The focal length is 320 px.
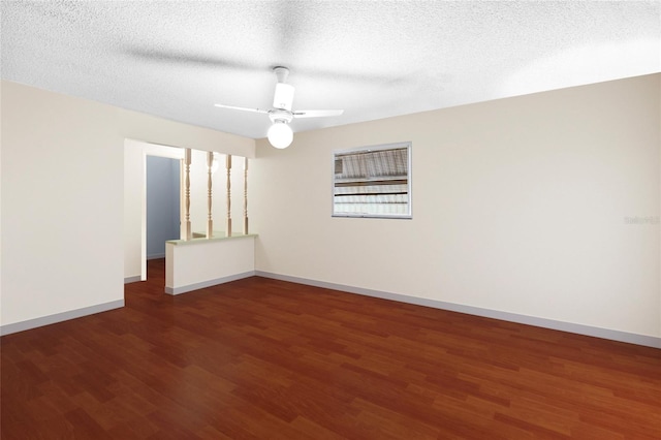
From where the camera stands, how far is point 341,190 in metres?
4.98

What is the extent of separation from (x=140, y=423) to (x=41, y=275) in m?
2.57

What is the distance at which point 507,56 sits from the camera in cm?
259

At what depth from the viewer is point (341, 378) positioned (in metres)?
2.41

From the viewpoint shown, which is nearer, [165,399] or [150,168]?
[165,399]

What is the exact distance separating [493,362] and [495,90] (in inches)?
107

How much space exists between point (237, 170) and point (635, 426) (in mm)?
5980

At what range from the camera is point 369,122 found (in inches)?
183

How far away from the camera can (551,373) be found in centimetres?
250

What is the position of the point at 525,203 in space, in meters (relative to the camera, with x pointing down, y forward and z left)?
(-0.18, 3.52, -2.17)

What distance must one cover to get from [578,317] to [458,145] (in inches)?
89.9

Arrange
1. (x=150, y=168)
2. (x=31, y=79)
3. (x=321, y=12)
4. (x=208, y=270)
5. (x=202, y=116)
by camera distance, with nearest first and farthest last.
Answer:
1. (x=321, y=12)
2. (x=31, y=79)
3. (x=202, y=116)
4. (x=208, y=270)
5. (x=150, y=168)

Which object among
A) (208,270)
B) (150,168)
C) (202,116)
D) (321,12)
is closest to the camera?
(321,12)

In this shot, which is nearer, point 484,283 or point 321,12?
point 321,12

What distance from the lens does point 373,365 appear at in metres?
2.62

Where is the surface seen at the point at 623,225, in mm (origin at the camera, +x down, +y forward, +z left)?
(55, 3062, -2846)

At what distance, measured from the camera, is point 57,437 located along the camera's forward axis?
1.78 meters

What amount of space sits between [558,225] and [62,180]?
17.9ft

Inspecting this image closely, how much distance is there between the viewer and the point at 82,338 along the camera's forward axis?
10.2 feet

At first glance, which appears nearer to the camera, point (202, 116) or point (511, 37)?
point (511, 37)

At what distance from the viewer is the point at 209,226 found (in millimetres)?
5316

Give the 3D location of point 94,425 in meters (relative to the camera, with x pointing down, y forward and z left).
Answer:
(1.22, 1.88, 1.41)

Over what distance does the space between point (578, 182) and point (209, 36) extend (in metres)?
3.68
